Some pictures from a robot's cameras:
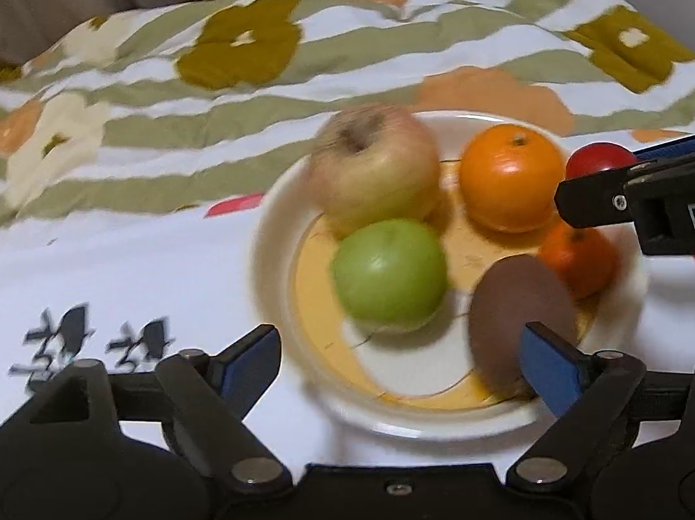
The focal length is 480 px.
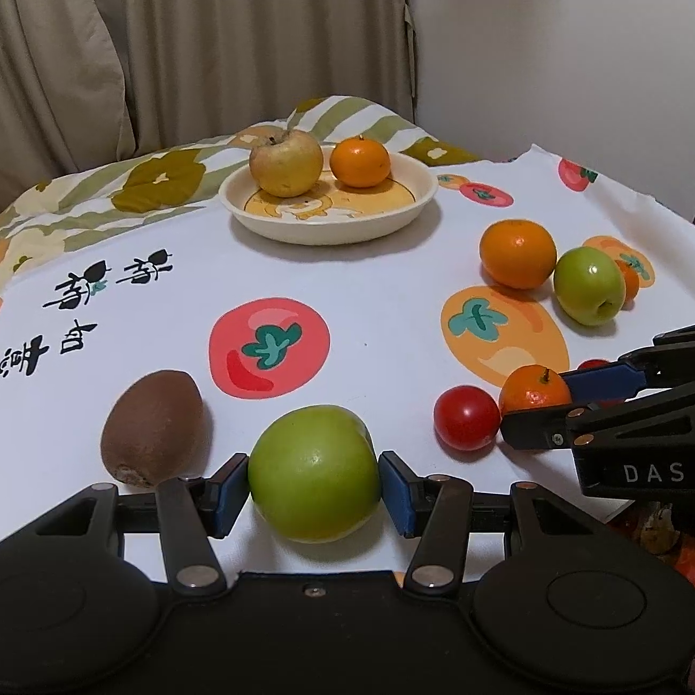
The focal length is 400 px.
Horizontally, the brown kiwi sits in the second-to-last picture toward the right.
